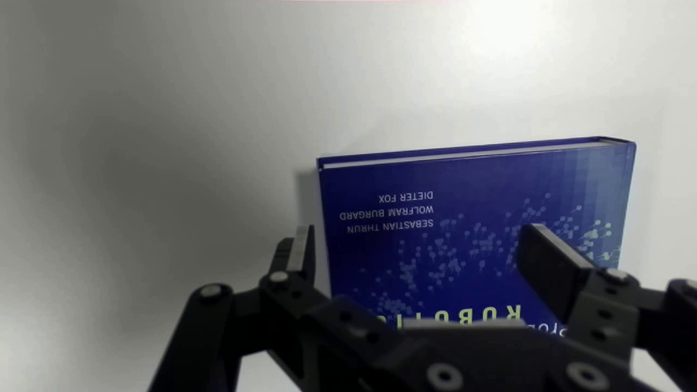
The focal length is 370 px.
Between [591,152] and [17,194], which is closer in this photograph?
[591,152]

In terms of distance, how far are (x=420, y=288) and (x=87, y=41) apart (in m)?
0.283

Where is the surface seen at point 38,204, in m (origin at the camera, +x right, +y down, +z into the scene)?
(-0.227, 0.007, 0.278)

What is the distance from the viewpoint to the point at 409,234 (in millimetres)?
252

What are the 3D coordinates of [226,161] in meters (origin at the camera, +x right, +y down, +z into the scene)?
(-0.085, -0.025, 0.273)

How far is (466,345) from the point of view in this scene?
0.276ft

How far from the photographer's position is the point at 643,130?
27.1 cm

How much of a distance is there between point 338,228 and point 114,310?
20.0 cm

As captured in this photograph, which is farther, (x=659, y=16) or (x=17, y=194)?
(x=17, y=194)

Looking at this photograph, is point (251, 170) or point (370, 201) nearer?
point (370, 201)

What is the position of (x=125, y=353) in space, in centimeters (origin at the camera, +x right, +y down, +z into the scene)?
(-18.0, 13.1, 31.0)

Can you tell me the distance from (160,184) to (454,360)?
0.259m

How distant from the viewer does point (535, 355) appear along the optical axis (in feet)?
0.264

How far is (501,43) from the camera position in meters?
0.255

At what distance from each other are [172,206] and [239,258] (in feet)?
0.210

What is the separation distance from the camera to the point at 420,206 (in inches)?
9.75

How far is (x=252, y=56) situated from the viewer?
25.5 cm

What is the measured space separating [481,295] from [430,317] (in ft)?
0.129

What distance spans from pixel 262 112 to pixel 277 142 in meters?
0.023

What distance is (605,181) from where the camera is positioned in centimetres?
24.7

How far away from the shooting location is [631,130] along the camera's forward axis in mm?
271
